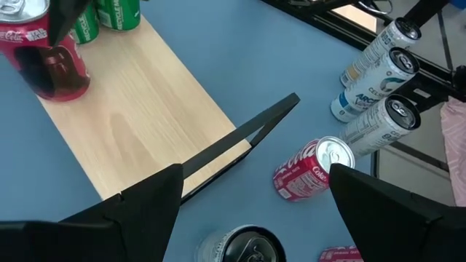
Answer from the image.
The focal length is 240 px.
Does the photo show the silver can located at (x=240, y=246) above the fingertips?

no

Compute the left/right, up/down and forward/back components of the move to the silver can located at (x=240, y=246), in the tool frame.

0.6 centimeters to the left; 8.9 centimeters down; 4.5 centimeters forward

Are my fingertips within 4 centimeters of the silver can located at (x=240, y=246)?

no

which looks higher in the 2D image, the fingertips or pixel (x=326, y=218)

the fingertips

